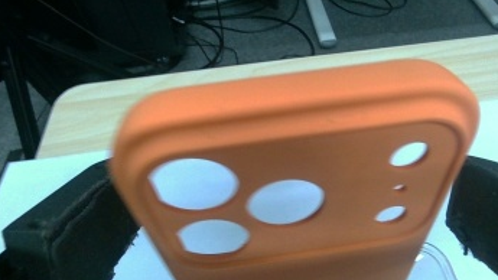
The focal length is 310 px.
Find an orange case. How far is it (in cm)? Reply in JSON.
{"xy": [315, 126], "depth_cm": 5.7}
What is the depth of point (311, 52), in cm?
131.3
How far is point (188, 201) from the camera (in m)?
0.22
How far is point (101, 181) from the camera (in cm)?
6.9
